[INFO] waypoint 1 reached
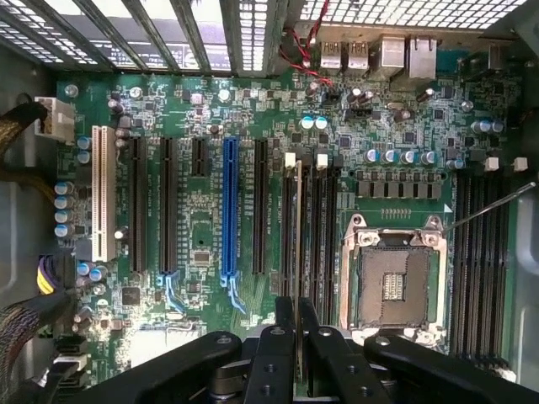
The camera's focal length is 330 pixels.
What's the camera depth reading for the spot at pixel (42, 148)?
0.211 m
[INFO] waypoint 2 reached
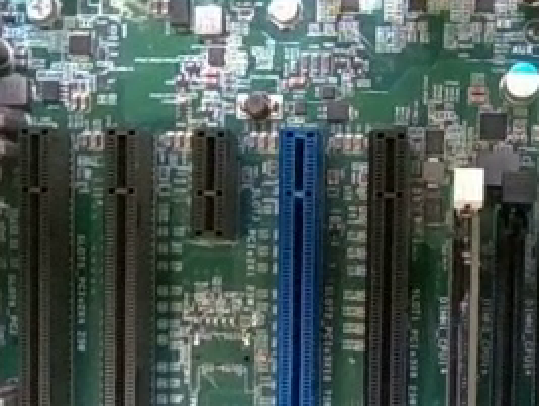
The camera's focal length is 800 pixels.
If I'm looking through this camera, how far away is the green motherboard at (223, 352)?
0.193 m
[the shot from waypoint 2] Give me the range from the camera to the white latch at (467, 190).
0.167 m
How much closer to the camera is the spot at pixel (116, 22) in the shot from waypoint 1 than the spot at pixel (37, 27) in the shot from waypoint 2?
0.055 m
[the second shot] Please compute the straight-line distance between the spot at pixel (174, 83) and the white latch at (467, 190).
0.077 m
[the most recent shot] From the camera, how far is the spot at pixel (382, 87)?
0.192 m
